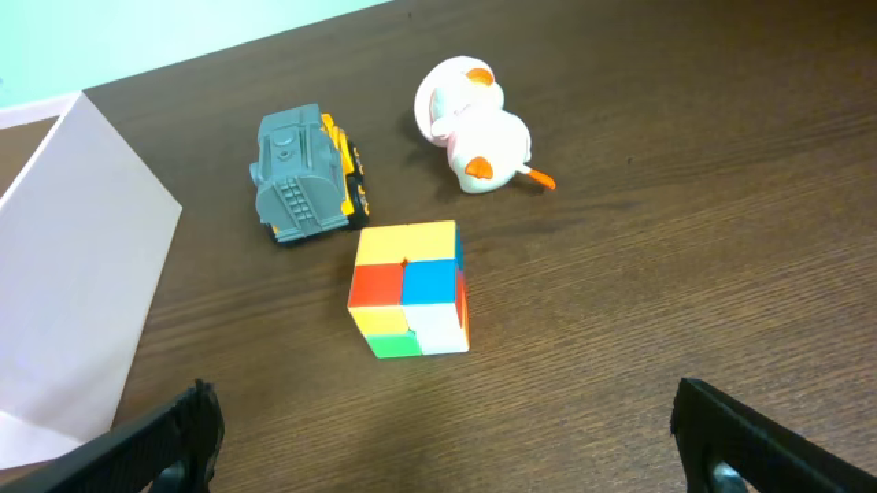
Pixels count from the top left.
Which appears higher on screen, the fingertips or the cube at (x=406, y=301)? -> the cube at (x=406, y=301)
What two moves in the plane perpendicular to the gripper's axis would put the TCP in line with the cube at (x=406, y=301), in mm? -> 13 mm left and 35 mm down
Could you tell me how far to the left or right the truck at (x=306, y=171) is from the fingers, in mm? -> 74 mm left
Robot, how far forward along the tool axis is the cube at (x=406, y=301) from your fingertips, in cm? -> 9.9 cm
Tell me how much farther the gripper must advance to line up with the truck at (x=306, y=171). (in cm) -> 17.5 cm
